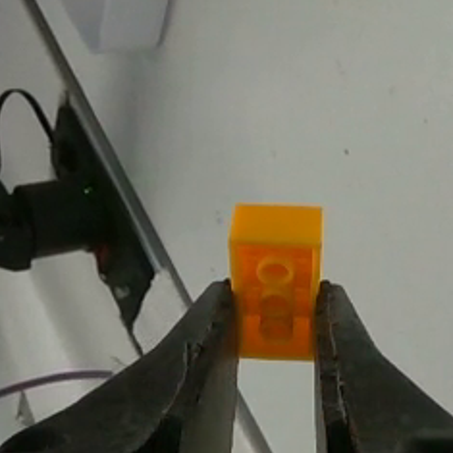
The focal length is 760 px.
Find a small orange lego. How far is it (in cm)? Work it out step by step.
Position in the image: (274, 239)
Endpoints: (232, 282), (319, 282)
Size in the image = 319 - 232 = 87 px
True size: about 1.5 cm
Depth = focal length * true size / size in the image = 760 * 1.5 / 87 = 13.1 cm
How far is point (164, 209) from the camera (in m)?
0.555
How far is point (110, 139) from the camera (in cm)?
61.6
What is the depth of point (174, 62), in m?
0.501
